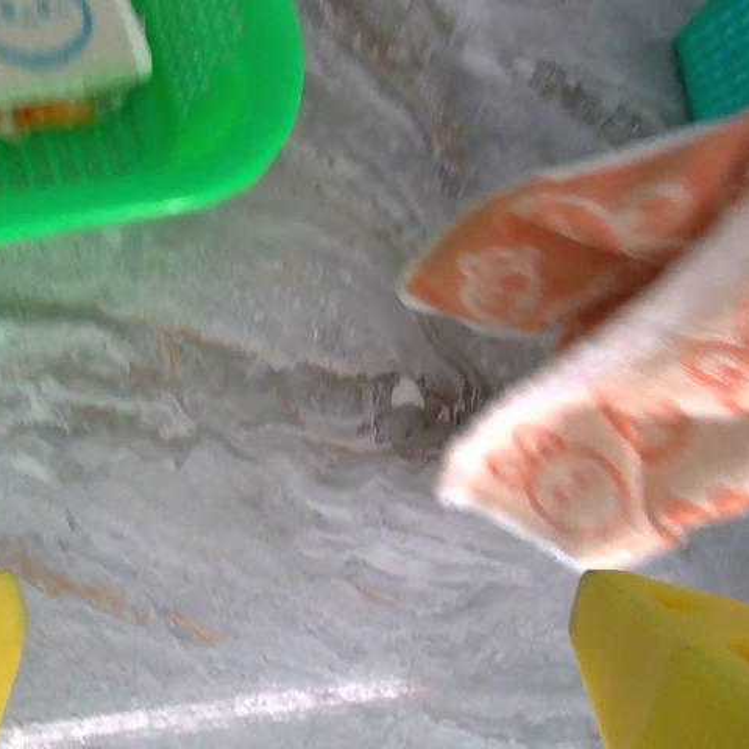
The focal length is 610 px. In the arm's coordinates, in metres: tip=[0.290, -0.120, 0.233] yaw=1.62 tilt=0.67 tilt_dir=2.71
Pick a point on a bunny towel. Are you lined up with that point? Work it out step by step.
Bunny towel: at (640, 253)
Where the gripper would land if it went straight down: (141, 504)
Gap right in the image ≈ 0.156 m
Gap up in the image ≈ 0.095 m
Image right, in the arm's axes = (cos(yaw), sin(yaw)) = (cos(1.62), sin(1.62)) = (-0.049, 0.999)
Image up, in the arm's axes = (-sin(yaw), cos(yaw)) = (-0.999, -0.049)
Move = gap right · image right + gap up · image up = 0.156 · (-0.049, 0.999) + 0.095 · (-0.999, -0.049) = (-0.103, 0.151) m
Target = tip + move = (0.290, -0.120) + (-0.103, 0.151) = (0.187, 0.031) m
Distance to move = √((-0.103)² + 0.151²) = 0.183 m
Lined up (within 0.02 m)? 0.183 ≥ 0.02, so no
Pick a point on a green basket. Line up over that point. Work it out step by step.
Green basket: at (195, 133)
Where the gripper would land if it went straight down: (141, 504)
Gap right in the image ≈ 0.013 m
Gap up in the image ≈ 0.171 m
Image right, in the arm's axes = (cos(yaw), sin(yaw)) = (cos(1.62), sin(1.62)) = (-0.049, 0.999)
Image up, in the arm's axes = (-sin(yaw), cos(yaw)) = (-0.999, -0.049)
Move = gap right · image right + gap up · image up = 0.013 · (-0.049, 0.999) + 0.171 · (-0.999, -0.049) = (-0.171, 0.005) m
Target = tip + move = (0.290, -0.120) + (-0.171, 0.005) = (0.119, -0.115) m
Distance to move = √((-0.171)² + 0.005²) = 0.171 m
Lined up already (within 0.02 m)? 0.171 ≥ 0.02, so no
